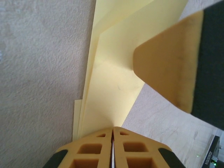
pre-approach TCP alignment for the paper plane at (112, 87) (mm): right by 0, up by 30
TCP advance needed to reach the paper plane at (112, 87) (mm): 10
